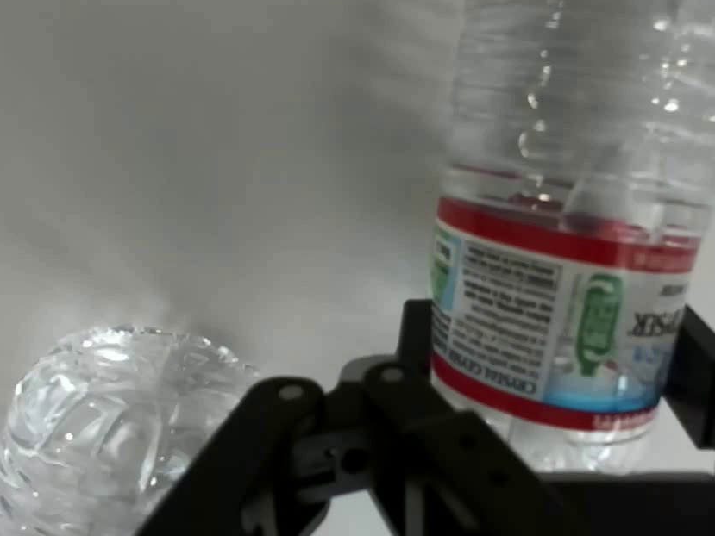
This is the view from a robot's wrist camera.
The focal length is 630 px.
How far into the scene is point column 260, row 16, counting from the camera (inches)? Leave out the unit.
7.3

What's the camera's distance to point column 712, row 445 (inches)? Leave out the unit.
5.0

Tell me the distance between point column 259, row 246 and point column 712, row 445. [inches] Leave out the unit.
5.3

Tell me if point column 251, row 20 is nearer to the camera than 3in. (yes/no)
no

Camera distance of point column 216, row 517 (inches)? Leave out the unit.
3.5

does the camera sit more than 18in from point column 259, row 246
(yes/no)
no

